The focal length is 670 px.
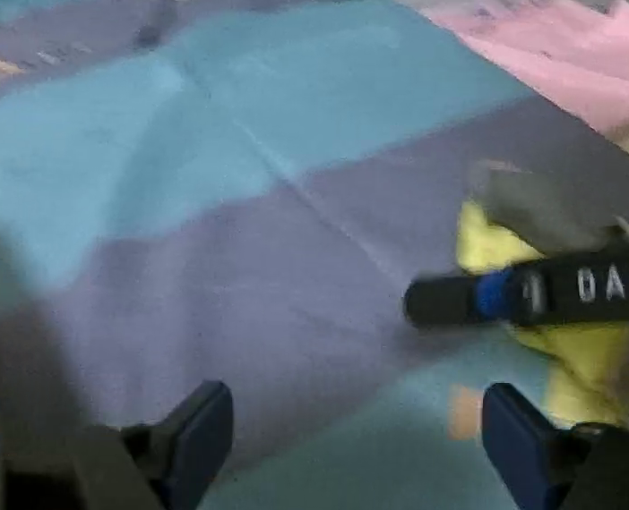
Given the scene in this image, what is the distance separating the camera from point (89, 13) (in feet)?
1.97

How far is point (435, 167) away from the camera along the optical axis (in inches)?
17.44

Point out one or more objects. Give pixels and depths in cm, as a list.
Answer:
- yellow-and-grey soft toy [518, 221]: 34.9 cm
- blue-and-purple cloth [204, 140]: 45.0 cm

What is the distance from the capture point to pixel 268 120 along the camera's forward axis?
1.546 ft

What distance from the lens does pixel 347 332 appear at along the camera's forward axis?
1.111 feet

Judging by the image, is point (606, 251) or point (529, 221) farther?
point (529, 221)

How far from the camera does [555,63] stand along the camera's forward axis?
0.65 m

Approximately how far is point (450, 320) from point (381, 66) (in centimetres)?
36.3

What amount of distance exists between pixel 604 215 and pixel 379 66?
224 millimetres

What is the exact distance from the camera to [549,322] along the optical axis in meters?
0.16

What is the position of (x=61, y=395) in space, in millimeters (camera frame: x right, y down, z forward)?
(-122, 68, 300)

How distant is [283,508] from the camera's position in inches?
10.53

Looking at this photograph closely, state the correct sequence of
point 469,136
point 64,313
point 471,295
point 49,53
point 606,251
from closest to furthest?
point 606,251
point 471,295
point 64,313
point 469,136
point 49,53

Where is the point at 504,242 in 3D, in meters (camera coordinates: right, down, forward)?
(0.101, -0.006, 0.347)

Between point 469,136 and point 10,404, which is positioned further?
point 469,136

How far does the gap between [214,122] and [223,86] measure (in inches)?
1.80

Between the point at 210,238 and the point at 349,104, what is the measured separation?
0.17 m

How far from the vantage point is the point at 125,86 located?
0.49 m
